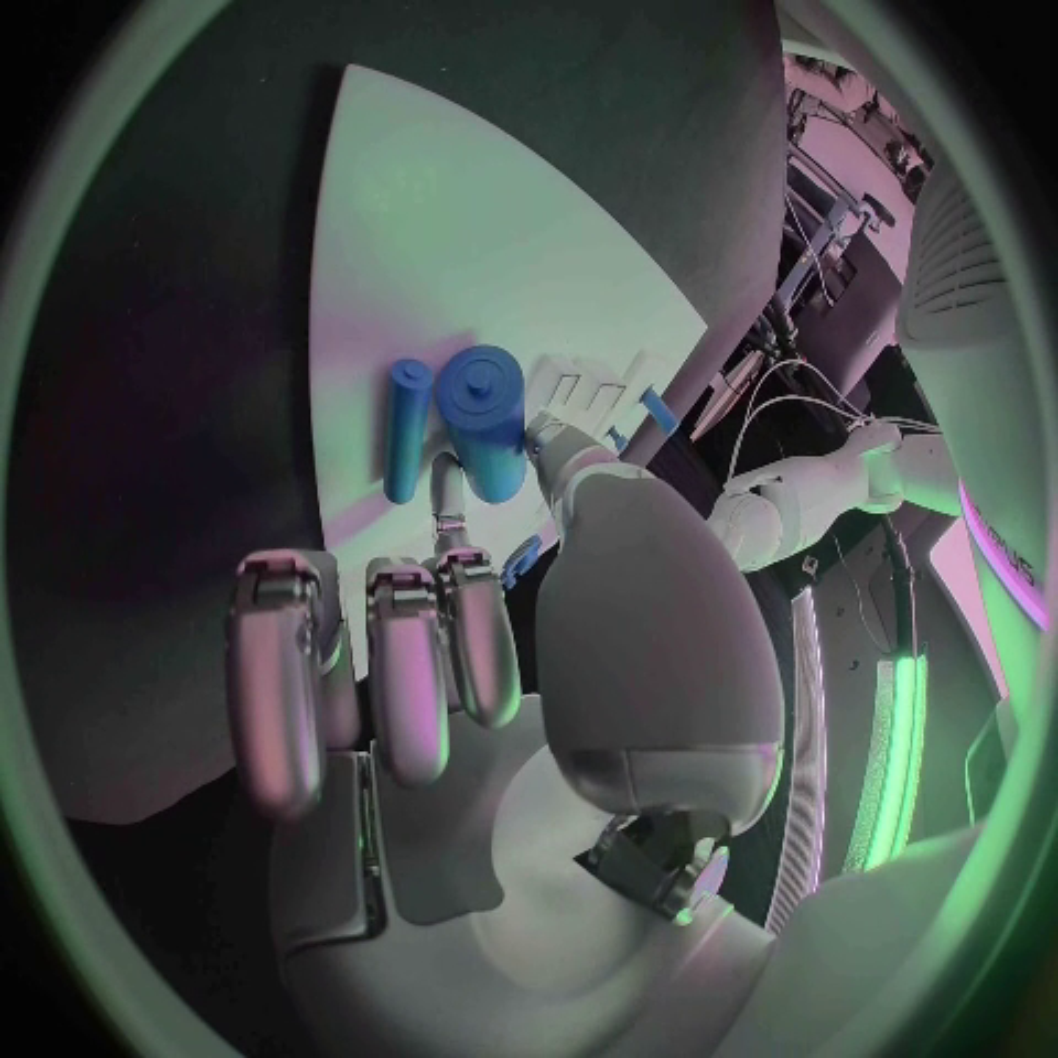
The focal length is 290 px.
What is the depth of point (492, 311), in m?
0.10
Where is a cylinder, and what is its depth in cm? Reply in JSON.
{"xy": [408, 380], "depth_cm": 8.6}
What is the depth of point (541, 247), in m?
0.09
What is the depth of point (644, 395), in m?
0.26
